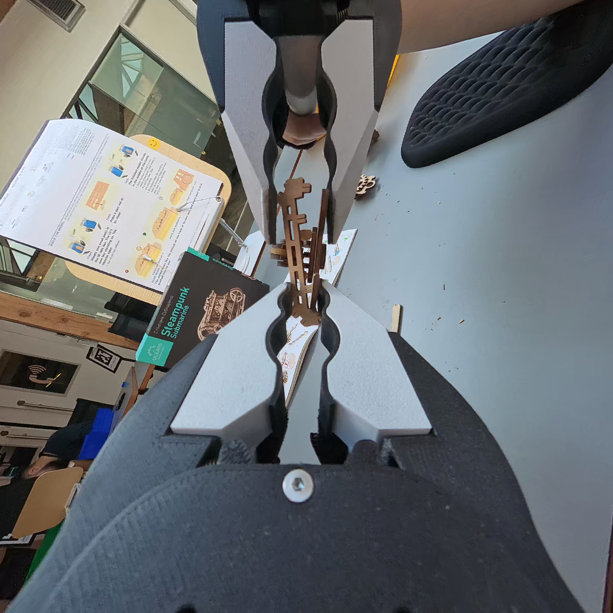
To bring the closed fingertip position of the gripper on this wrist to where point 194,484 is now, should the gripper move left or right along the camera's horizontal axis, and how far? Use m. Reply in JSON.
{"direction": "left", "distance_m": 0.021}

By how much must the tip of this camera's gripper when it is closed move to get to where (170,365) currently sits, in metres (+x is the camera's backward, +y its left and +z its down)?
(-0.264, 0.220, 0.110)

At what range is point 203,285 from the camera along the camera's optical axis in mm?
442

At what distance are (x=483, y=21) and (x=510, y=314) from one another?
0.752 ft

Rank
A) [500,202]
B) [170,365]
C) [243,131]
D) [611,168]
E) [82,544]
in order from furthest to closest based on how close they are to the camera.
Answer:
[170,365], [500,202], [611,168], [243,131], [82,544]

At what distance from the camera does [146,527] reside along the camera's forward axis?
0.147ft

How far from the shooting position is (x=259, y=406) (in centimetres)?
6.9

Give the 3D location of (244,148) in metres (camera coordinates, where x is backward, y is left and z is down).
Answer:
(-0.123, 0.030, -0.075)

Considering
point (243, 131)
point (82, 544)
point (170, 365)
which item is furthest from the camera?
point (170, 365)

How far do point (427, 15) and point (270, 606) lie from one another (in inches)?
12.76

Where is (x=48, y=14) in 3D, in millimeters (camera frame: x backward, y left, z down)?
(-3023, 3030, -3435)

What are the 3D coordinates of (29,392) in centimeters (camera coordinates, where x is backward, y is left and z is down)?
(-344.4, 371.3, 115.2)

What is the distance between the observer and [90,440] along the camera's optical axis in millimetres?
1700

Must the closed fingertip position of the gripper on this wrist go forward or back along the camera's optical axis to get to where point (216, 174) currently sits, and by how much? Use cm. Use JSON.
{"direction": "forward", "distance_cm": 43.3}

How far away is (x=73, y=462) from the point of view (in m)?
1.71

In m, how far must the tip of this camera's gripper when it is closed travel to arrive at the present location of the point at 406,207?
0.22

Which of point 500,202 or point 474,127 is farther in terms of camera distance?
point 474,127

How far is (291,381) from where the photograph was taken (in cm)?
34.2

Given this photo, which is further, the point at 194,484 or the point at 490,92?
the point at 490,92

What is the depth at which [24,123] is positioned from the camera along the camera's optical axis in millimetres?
2923

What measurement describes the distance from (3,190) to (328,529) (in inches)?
33.91

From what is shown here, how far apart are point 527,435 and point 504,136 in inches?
10.21

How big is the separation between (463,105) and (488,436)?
34.5 cm

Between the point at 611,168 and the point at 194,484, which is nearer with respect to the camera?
the point at 194,484

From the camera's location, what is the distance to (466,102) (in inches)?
10.64

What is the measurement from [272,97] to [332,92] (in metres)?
0.03

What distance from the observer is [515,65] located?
0.786 feet
